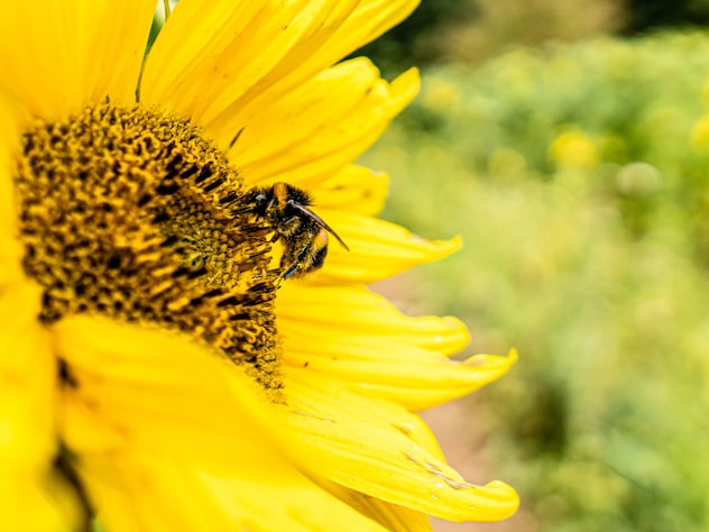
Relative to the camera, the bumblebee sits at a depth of twenty centimetres.
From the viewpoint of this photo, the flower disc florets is eighteen centimetres away.
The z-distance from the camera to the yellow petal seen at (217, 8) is seventeen centimetres.
